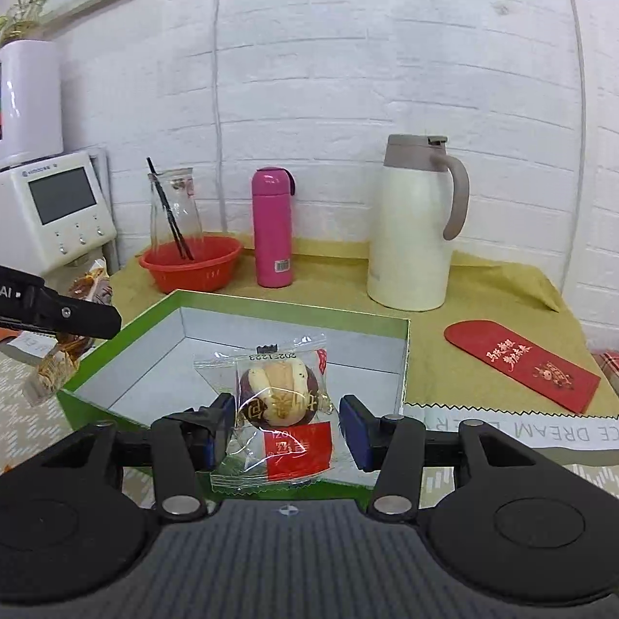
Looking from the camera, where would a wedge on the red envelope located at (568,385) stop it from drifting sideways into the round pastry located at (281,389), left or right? left
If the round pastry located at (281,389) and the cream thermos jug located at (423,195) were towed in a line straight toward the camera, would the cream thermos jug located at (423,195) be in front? no
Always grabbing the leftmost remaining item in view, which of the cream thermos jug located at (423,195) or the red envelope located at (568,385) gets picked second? the red envelope
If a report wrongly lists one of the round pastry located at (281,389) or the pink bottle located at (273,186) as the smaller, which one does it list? the pink bottle
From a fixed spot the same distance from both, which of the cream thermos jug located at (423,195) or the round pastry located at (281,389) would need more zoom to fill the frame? the round pastry
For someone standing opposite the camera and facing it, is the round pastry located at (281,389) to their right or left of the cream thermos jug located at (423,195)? right
